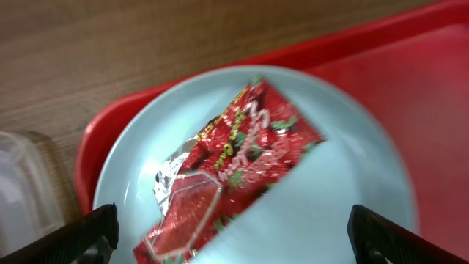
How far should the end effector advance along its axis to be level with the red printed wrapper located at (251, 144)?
2.0 inches forward.
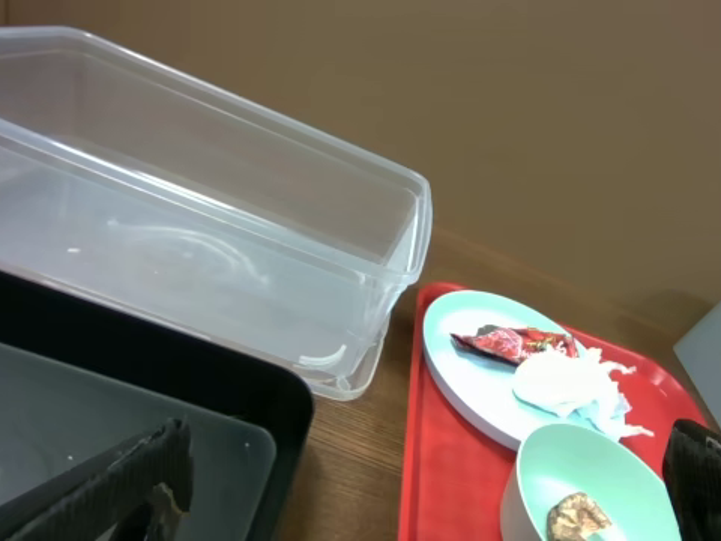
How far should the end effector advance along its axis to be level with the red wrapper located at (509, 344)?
11.5 inches forward.
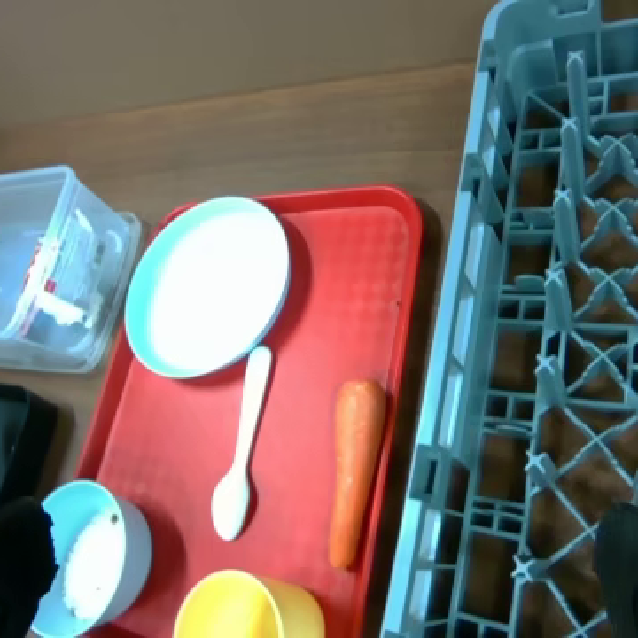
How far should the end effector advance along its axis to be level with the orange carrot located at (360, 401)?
10.9 inches forward.
